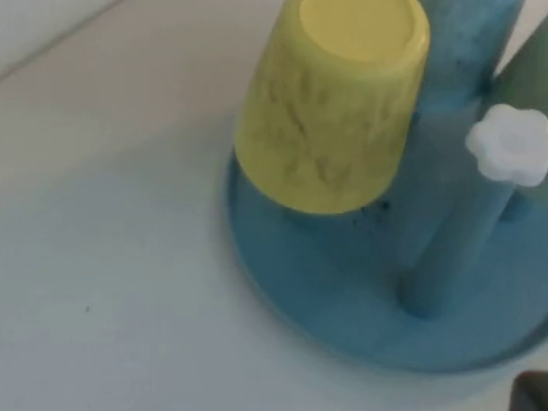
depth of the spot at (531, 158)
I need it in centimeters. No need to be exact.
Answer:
33
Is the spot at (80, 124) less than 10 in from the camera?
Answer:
no
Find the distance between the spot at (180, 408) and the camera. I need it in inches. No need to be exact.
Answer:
17
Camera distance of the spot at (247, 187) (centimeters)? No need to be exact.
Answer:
49
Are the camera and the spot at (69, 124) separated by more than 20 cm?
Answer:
yes
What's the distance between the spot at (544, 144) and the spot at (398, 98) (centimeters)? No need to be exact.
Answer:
6
